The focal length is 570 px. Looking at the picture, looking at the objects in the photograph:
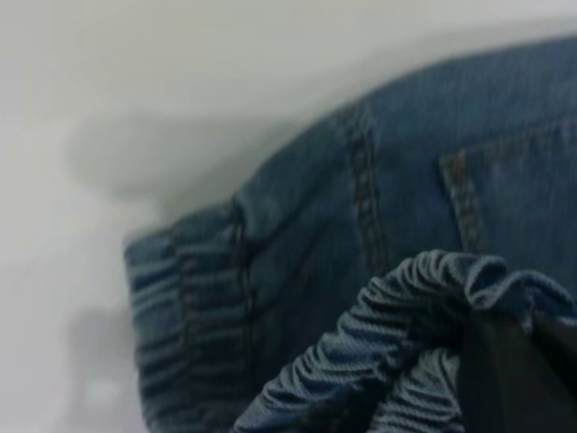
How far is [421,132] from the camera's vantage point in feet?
0.725

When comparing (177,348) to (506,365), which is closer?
(506,365)

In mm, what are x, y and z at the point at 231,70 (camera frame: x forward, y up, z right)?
(218, 55, -21)

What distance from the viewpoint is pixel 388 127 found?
0.217m

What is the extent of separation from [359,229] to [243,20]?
0.090 m

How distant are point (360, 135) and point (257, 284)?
2.65 inches

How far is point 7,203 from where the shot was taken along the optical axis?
0.659 ft

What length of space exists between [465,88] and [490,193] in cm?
4.3

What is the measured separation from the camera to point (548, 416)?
0.279ft

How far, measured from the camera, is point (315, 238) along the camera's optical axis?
0.211 metres

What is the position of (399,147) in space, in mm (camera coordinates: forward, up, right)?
(218, 26, 42)

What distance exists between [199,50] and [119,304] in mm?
98

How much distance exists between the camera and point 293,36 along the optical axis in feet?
0.734

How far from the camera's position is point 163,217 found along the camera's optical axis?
0.212m

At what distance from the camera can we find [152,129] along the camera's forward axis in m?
0.211

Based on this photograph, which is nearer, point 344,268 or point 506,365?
point 506,365

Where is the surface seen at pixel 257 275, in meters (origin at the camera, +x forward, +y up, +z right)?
(0.205, -0.021, -0.011)

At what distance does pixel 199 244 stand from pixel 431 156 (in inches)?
3.74

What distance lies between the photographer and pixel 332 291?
0.211 metres

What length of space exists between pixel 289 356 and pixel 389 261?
0.051 m
